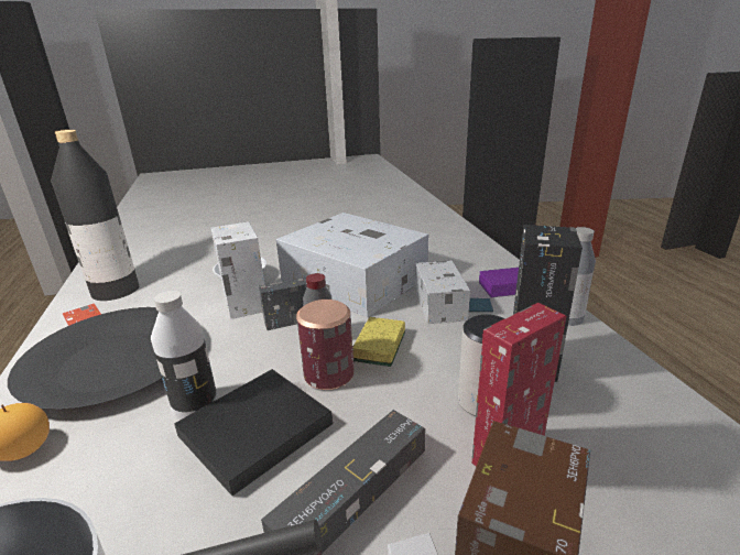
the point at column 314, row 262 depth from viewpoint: 0.874 metres
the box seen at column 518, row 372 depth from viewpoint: 0.457 metres
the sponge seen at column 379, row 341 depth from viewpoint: 0.726 metres
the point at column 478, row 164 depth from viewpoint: 2.267 metres
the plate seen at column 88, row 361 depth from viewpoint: 0.743 metres
